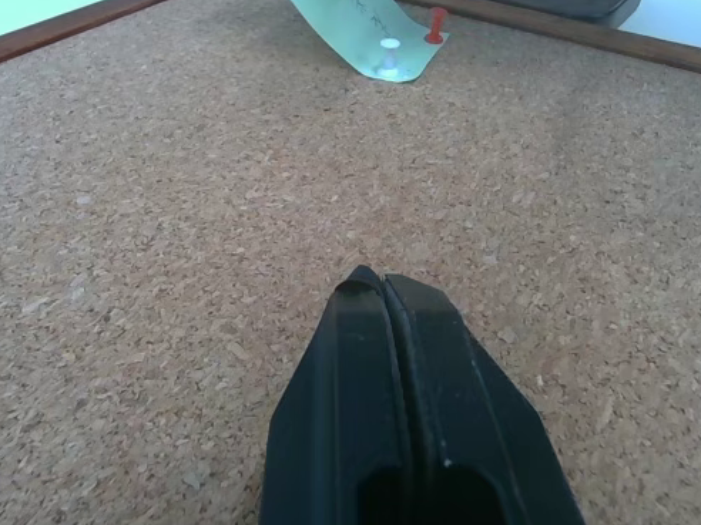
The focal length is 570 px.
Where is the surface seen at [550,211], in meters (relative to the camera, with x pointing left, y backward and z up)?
(-0.051, -0.144, 0.013)

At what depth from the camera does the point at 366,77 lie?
196 millimetres

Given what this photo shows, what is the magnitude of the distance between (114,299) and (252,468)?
5.0cm

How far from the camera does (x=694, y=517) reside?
0.295 feet

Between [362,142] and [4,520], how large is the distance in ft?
0.403

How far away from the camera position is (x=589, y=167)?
15.8 cm

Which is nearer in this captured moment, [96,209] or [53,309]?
[53,309]

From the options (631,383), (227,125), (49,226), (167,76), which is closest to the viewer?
(631,383)

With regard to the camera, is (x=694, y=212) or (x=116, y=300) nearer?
(x=116, y=300)

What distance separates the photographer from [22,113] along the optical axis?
0.573 feet

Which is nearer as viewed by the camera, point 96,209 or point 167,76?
point 96,209

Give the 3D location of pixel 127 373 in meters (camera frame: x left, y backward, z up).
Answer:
(0.042, -0.105, -0.021)

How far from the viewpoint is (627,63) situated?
209 millimetres

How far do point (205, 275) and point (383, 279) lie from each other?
0.045 metres

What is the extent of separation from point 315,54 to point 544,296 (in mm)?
135

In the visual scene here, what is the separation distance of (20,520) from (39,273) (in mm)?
56

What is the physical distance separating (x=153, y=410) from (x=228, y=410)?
14 millimetres

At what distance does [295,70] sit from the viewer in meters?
0.199

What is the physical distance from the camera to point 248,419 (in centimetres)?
9.9

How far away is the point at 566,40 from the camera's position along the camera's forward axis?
22.5 cm

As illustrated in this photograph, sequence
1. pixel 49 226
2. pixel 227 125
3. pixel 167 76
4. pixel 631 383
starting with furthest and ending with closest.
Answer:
pixel 167 76 > pixel 227 125 > pixel 49 226 > pixel 631 383

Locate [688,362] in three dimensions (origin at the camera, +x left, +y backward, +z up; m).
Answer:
(-0.066, -0.111, -0.019)

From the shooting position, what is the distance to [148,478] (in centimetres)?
9.1
